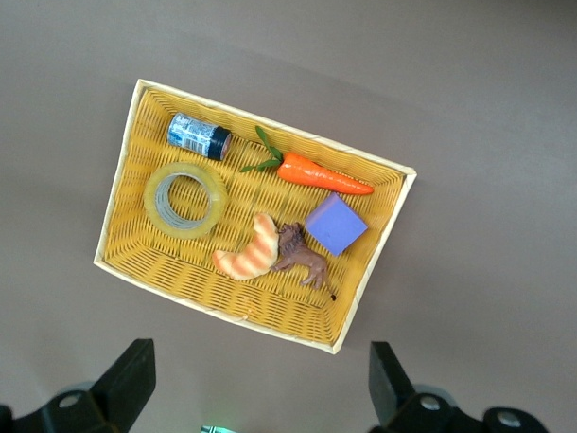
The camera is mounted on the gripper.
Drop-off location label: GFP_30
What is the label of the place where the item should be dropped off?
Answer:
The drop-off location label is GFP_30.
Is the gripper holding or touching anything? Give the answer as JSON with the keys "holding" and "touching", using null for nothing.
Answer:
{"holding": null, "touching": null}
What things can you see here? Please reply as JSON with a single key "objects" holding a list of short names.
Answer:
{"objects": ["yellow basket", "carrot", "roll of tape", "blue and white cylinder", "purple block", "croissant", "brown animal figure", "black gripper fingers", "partly visible teal object"]}
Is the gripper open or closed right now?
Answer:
The gripper is open, with a wide gap between its two fingers.
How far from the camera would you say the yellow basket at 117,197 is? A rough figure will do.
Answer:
0.52 metres.
